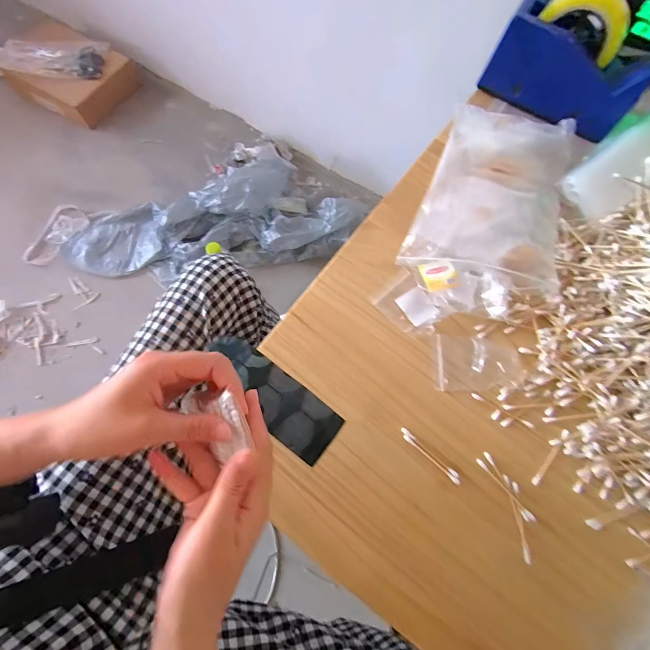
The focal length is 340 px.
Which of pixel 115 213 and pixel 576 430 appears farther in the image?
pixel 115 213

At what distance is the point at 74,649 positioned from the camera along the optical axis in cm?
24.9

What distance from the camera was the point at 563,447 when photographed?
36.7 cm

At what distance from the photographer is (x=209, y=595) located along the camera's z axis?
0.207 meters

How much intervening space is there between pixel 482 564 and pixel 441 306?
270 millimetres

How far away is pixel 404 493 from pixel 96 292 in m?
0.997

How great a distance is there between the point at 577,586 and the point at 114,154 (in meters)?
1.466

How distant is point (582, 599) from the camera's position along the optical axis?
0.332 metres

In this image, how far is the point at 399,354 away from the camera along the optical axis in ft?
1.288

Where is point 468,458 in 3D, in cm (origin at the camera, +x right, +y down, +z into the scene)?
(15.5, 14.5, 36.4)

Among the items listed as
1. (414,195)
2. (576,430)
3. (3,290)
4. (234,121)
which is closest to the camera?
(576,430)

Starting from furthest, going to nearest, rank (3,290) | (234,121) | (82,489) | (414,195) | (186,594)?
(234,121) → (3,290) → (414,195) → (82,489) → (186,594)

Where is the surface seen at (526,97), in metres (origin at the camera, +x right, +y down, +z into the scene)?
(0.293, -0.332, 0.489)

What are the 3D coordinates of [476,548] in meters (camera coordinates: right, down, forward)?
(0.155, 0.228, 0.343)

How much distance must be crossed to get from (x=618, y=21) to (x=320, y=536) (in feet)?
2.244

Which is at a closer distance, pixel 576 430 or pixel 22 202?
pixel 576 430

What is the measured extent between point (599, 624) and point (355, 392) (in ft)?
1.047

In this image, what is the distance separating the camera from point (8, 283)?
98.8 cm

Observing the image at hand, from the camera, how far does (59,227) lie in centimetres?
100.9

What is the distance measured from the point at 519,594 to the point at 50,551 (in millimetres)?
443

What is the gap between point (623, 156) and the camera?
0.450m

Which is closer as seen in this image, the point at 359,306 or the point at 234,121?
the point at 359,306

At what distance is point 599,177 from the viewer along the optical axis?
1.469 ft
